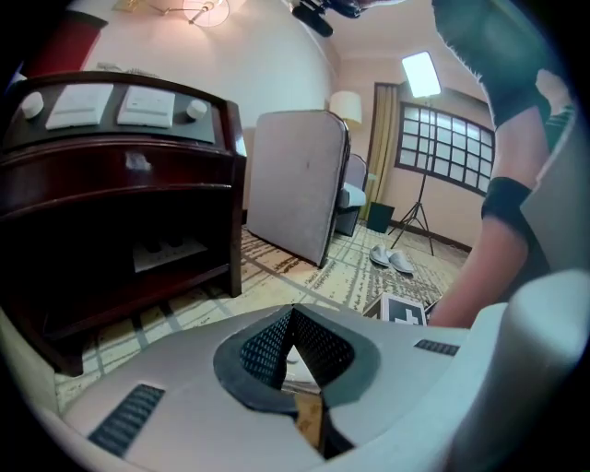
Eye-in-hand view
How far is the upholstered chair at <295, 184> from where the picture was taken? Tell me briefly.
The depth of the upholstered chair at <295, 184> is 57.4cm.
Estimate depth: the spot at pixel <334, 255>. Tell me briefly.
Seen from the camera, the spot at pixel <334, 255> lies at a depth of 73.1cm.
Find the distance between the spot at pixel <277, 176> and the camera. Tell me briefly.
The spot at pixel <277, 176> is at a depth of 62.8cm.
